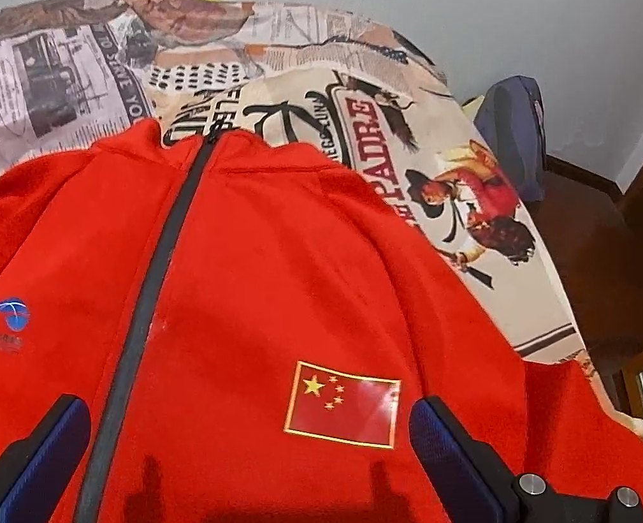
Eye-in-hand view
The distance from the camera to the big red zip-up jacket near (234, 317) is 20.0 centimetres.
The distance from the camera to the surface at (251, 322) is 20.2 centimetres.
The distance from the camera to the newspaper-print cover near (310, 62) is 42.5 centimetres.
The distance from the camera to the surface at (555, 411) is 19.3 centimetres.
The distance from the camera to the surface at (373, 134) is 39.6 centimetres.
